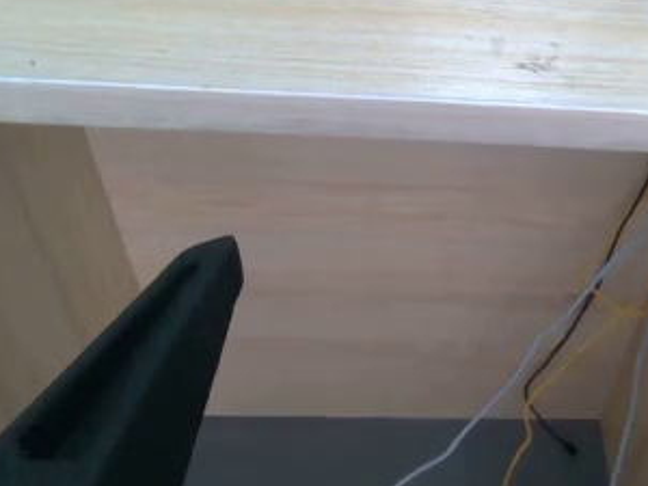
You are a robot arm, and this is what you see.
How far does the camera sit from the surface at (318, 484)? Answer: Close to 113.7 cm.
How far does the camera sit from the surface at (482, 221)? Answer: Close to 90.0 cm.
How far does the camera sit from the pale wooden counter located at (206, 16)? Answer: Close to 32.3 cm.
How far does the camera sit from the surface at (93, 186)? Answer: Close to 88.3 cm.
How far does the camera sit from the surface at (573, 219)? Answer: Close to 88.0 cm.
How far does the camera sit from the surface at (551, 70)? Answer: Close to 29.0 cm.
